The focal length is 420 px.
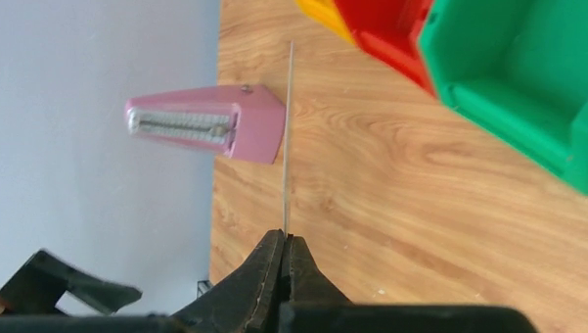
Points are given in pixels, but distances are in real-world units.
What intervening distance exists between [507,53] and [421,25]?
7.7cm

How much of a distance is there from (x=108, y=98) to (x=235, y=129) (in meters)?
0.35

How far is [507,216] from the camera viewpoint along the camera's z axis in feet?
0.99

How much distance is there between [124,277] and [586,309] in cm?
82.6

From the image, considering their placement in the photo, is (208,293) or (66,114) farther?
(66,114)

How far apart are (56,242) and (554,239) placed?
81.9cm

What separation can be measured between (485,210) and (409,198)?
80 mm

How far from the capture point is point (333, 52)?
19.33 inches

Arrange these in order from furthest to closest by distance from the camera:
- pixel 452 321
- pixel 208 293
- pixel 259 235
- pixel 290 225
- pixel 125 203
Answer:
pixel 125 203 → pixel 259 235 → pixel 290 225 → pixel 208 293 → pixel 452 321

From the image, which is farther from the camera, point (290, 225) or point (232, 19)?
point (232, 19)

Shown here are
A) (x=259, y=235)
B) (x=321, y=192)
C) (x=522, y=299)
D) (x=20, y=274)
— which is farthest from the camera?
(x=259, y=235)

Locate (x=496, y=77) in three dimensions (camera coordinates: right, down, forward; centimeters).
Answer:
(14.6, -6.4, 30.2)

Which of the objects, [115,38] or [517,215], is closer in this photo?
[517,215]

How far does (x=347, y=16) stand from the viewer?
0.37m

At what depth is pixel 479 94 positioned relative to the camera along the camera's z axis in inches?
10.77

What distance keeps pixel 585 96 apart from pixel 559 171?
2.15 inches

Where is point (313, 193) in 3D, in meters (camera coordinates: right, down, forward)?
(0.025, 0.035, 0.531)

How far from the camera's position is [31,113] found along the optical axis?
2.429 ft

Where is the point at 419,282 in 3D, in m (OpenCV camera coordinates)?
(0.115, 0.106, 0.377)

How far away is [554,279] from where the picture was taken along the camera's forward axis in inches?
10.71

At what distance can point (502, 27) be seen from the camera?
282 millimetres

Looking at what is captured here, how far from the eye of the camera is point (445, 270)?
350 mm

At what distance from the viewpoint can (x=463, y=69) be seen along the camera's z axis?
28.6 cm
